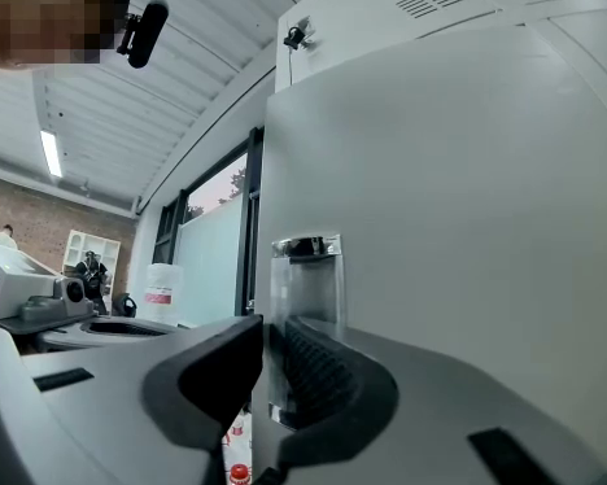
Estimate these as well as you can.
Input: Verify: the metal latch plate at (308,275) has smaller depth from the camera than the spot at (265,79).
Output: Yes.
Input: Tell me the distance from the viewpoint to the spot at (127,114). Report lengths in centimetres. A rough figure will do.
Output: 135
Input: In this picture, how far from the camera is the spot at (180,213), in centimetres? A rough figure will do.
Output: 243
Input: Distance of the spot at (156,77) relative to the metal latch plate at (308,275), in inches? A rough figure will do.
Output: 85
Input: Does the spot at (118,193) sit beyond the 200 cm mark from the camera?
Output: Yes.
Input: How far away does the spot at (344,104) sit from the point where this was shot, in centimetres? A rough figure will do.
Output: 12
